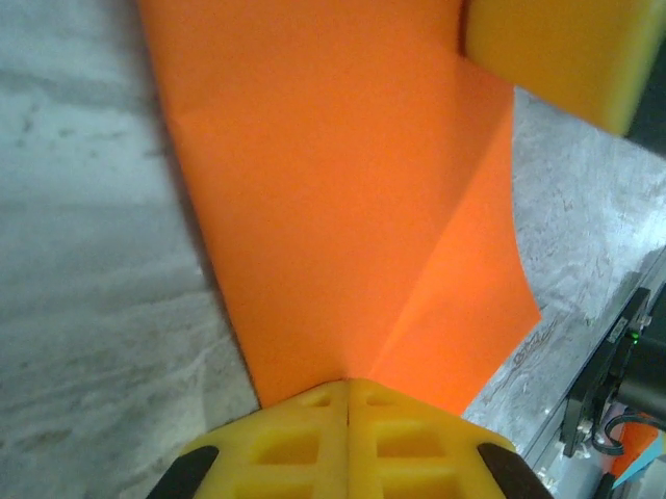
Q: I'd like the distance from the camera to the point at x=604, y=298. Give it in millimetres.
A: Looks like 293 millimetres.
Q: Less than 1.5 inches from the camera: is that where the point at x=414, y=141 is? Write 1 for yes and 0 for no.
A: 0
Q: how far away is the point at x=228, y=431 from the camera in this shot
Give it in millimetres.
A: About 68 millimetres.
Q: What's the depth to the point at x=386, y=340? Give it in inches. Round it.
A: About 4 inches from the camera.
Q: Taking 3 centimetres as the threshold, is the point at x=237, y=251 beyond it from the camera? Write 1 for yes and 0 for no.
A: 1
